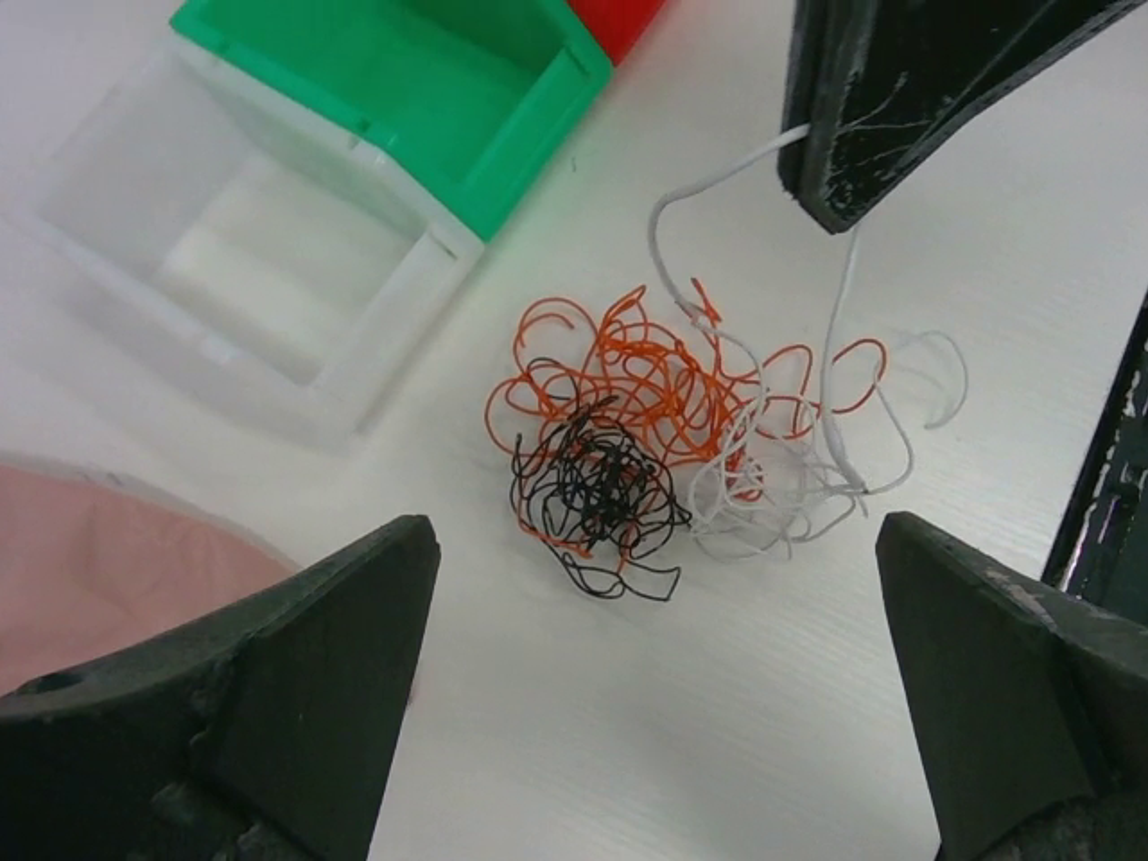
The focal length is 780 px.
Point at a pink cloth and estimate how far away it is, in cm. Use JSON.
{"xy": [52, 569], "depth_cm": 35.2}
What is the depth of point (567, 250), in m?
0.420
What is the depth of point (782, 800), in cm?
34.7
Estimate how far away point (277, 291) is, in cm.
42.5
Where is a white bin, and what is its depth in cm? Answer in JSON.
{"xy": [226, 210], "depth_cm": 43.9}
